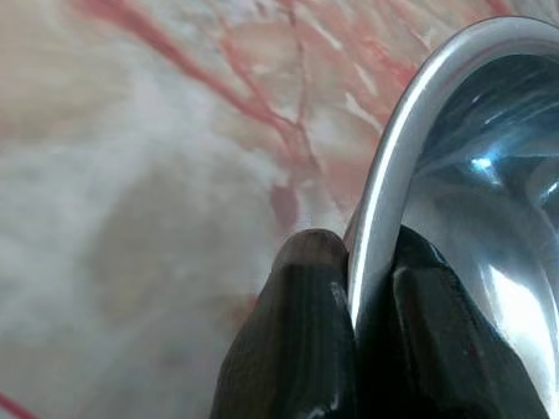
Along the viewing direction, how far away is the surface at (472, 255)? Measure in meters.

0.157m

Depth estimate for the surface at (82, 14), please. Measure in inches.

8.2in

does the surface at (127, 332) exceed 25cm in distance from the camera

no

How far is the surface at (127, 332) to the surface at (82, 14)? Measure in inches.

5.2in

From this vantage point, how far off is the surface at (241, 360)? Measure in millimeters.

64mm

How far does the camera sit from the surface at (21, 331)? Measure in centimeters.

14.4cm

